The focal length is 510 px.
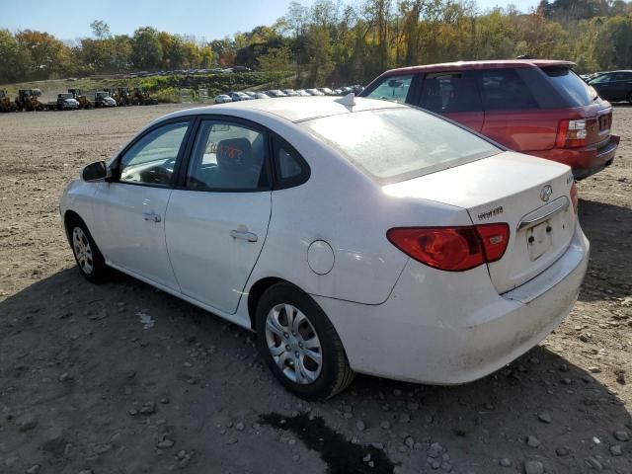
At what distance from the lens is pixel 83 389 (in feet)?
10.3

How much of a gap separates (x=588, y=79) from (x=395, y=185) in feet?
92.5

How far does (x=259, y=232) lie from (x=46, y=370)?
71.0 inches

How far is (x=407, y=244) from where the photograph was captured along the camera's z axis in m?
2.27

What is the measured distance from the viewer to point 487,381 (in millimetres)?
2965

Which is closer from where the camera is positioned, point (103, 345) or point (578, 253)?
point (578, 253)

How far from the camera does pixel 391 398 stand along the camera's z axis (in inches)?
113

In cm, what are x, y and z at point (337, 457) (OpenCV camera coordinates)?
(10, 106, 247)

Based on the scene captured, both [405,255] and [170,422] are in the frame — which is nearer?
[405,255]

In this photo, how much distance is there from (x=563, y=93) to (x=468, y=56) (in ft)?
253

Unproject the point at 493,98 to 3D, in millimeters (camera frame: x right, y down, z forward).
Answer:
(2092, -1637, 6043)

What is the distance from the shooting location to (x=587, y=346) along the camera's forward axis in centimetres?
329

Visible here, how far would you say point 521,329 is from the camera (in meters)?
2.44

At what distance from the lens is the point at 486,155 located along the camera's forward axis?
315 cm

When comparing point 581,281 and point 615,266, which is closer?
point 581,281

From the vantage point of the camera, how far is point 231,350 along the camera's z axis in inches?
138

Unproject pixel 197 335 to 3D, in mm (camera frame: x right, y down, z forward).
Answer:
(-864, 714, 3719)

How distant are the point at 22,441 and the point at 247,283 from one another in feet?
4.69

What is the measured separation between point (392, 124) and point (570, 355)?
1.81 meters

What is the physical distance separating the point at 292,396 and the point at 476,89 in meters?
4.70

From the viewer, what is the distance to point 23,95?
48562mm

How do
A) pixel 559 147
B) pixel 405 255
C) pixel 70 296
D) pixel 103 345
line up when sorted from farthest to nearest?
pixel 559 147
pixel 70 296
pixel 103 345
pixel 405 255

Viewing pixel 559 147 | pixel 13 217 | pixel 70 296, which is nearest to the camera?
pixel 70 296
